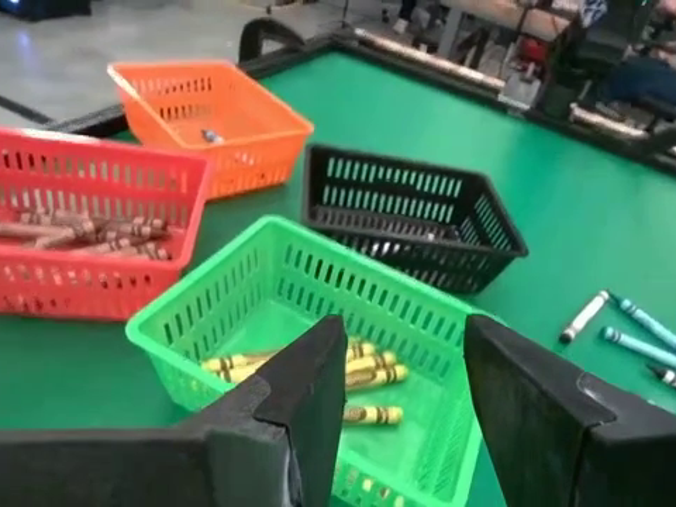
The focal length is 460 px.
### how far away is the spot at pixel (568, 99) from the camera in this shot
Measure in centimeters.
about 65.8 cm

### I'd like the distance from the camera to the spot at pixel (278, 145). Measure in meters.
about 0.364 m

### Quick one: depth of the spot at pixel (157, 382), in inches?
about 9.3 in

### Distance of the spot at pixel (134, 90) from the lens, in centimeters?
about 39.6 cm

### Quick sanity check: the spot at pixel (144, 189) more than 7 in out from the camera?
yep

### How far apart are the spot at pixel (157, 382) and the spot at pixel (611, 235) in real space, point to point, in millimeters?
about 450 mm

